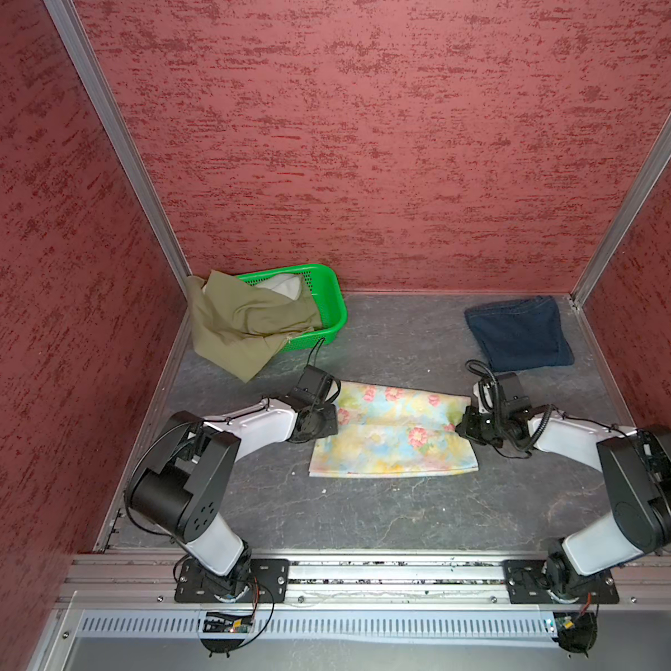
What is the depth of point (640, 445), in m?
0.52
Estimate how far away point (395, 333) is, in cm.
115.2
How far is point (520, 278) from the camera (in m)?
1.23
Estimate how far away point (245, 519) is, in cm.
83.1
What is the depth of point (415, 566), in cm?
78.4
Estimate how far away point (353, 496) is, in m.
0.86
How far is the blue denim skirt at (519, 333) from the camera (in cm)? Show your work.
Physical size ≈ 22.1 cm
Edges: (477, 338), (561, 328)
Size in the image = √((561 - 477)² + (338 - 328)²) = 85 px
Focal length ≈ 400 px
Distance = focal length × physical size / size in the image = 400 × 22.1 / 85 = 104.0 cm
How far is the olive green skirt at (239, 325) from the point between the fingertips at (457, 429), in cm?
65.2
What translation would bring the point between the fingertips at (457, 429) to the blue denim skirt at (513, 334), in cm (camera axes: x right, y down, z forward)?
19.2, -22.5, 17.0
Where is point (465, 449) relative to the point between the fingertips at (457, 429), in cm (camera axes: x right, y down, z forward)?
0.5, 2.9, -6.1
